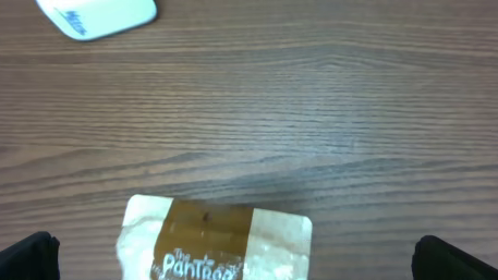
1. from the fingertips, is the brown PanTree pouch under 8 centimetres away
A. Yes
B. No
B. No
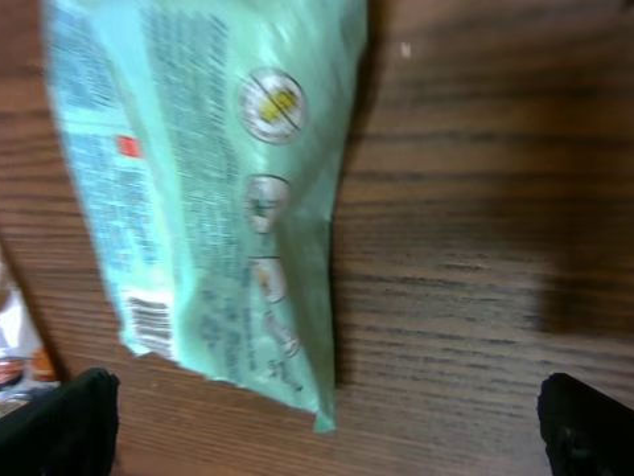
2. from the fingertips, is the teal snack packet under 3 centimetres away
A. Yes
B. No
B. No
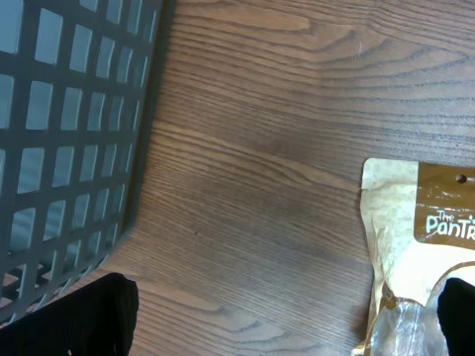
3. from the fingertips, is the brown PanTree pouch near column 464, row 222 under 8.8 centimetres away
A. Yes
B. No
B. No
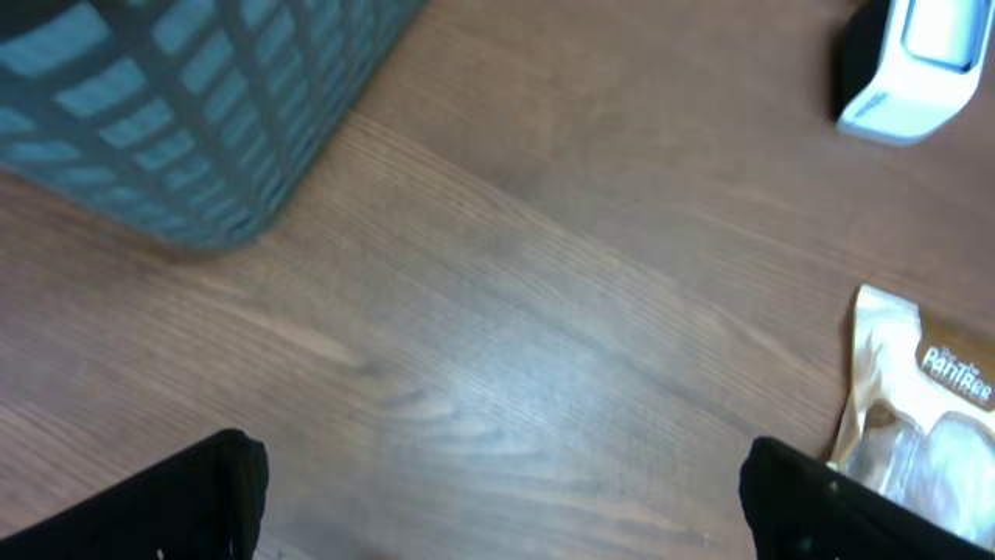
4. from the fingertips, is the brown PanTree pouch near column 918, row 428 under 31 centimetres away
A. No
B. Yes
A. No
